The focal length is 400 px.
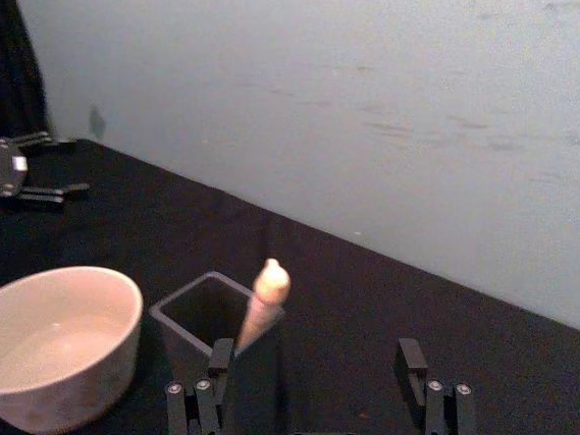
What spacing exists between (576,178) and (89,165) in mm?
748

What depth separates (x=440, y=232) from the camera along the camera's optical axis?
1.492 feet

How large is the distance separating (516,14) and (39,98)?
980 millimetres

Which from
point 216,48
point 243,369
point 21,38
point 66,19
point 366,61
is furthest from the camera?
point 21,38

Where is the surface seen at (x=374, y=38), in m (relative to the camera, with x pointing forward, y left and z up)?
(0.418, -0.088, 0.187)

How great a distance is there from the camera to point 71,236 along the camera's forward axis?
20.87 inches

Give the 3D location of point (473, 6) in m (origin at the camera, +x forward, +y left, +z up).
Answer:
(0.353, -0.163, 0.187)

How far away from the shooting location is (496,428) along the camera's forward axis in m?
0.305

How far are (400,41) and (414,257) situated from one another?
0.806 feet

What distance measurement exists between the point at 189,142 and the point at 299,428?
0.501 metres

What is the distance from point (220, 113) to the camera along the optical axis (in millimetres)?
604

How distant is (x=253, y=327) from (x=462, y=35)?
1.064ft

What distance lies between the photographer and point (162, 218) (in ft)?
1.888

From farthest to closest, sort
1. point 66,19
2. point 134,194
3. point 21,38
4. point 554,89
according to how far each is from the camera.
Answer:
point 21,38 > point 66,19 > point 134,194 > point 554,89

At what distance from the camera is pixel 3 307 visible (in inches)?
12.72

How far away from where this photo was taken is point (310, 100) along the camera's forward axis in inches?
19.55

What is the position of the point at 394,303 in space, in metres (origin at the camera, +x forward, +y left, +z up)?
(0.423, -0.112, -0.091)

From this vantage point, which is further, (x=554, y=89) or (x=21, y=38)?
(x=21, y=38)

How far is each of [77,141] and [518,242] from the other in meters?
0.861

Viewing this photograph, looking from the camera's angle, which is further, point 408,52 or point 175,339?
point 408,52

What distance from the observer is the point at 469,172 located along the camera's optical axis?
41.0cm

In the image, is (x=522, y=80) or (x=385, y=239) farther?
(x=385, y=239)

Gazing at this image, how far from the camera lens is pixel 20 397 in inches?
9.78
